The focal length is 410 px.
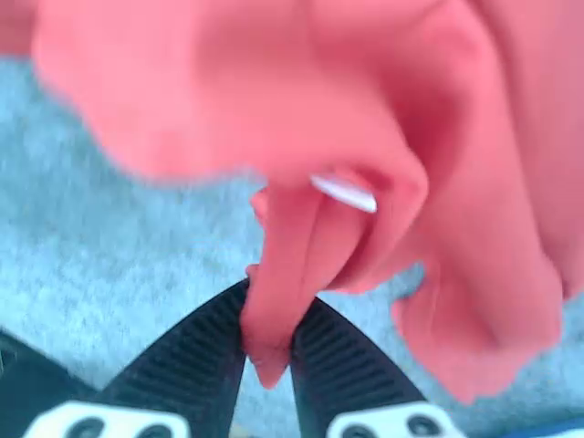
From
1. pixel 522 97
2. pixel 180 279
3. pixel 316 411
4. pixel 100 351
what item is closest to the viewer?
pixel 316 411

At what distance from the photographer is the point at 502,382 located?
0.755 ft

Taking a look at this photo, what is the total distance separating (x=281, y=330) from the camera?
0.376 feet

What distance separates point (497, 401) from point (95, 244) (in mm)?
244

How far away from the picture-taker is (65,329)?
232 millimetres

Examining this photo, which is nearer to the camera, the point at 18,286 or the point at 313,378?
the point at 313,378

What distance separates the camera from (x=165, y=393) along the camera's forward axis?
0.083m

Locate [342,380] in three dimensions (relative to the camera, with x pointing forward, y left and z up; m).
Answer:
(0.089, -0.009, -0.035)

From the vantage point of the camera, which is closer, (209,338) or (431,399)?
(209,338)

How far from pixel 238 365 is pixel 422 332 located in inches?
4.96

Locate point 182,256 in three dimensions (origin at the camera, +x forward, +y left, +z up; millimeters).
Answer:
(201, 58, -18)

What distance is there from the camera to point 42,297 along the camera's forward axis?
8.63 inches

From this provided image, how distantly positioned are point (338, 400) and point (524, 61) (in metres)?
0.126

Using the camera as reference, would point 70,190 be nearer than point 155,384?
No

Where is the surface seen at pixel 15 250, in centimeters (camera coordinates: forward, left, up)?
(20.3, 14.1, -1.5)

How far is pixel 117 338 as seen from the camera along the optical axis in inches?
9.22

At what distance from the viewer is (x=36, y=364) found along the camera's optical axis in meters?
0.242

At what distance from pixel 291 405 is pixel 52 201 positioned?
0.179 meters

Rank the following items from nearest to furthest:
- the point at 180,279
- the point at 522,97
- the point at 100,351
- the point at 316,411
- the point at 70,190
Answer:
the point at 316,411
the point at 522,97
the point at 70,190
the point at 180,279
the point at 100,351

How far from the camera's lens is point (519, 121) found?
150 mm

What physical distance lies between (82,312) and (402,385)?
197 mm

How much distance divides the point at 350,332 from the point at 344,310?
11.3 cm

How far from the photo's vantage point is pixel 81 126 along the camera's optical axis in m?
0.168
